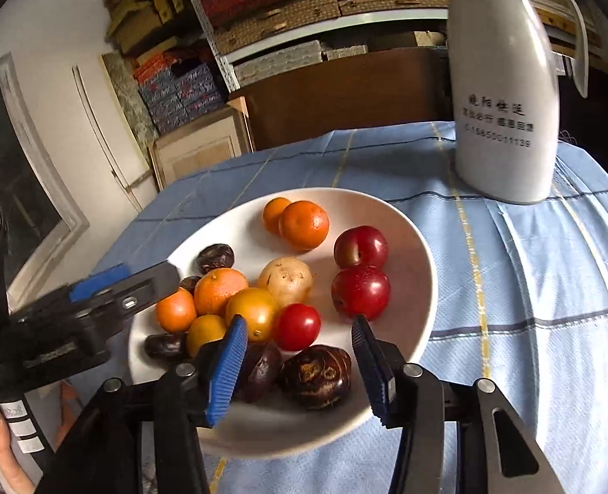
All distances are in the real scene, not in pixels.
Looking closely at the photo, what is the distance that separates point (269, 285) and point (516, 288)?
194 millimetres

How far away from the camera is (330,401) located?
121 millimetres

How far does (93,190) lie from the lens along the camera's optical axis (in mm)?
968

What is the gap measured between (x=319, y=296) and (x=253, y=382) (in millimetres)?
94

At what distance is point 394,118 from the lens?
35.23 inches

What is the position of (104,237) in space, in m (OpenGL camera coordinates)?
(-1.020, 0.058, -1.038)

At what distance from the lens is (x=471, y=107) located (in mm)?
198

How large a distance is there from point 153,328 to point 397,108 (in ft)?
3.41

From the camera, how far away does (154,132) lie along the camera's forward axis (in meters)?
1.27

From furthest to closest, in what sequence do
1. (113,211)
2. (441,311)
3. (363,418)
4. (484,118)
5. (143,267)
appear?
(113,211), (143,267), (484,118), (441,311), (363,418)

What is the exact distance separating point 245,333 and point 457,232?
20.8cm

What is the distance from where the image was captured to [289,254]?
25.0cm

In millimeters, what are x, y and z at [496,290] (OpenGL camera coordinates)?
(149, -32, -158)

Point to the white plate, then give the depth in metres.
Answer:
(421, 272), 0.160 metres

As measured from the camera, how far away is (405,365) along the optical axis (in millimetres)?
74

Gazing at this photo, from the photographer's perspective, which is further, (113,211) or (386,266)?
(113,211)

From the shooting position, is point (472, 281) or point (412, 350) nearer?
point (412, 350)

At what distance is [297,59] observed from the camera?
34.65 inches
